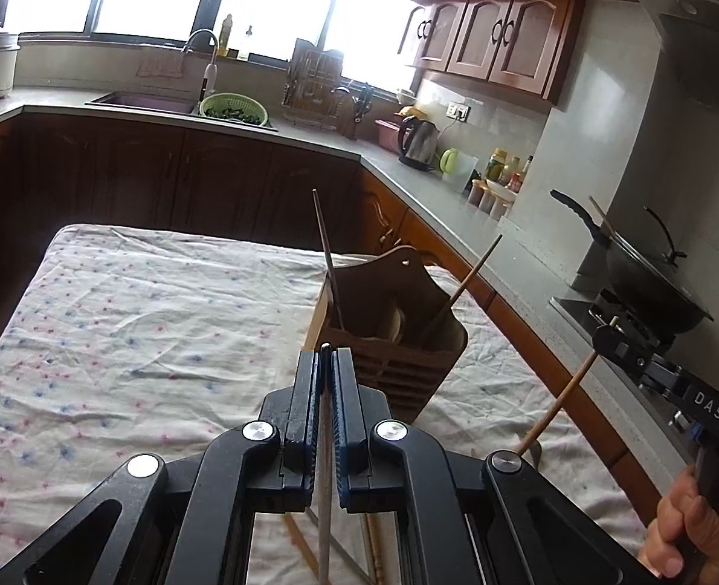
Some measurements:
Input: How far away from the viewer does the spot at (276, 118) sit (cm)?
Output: Maybe 161.8cm.
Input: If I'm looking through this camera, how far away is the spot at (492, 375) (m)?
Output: Close to 0.556m.
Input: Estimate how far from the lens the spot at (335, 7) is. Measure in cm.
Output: 165.5cm.
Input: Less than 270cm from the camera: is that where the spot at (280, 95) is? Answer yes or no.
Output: yes
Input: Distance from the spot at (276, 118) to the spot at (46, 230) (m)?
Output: Around 1.187m, point to point.
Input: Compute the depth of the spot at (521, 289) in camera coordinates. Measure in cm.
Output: I'd say 77.3cm.
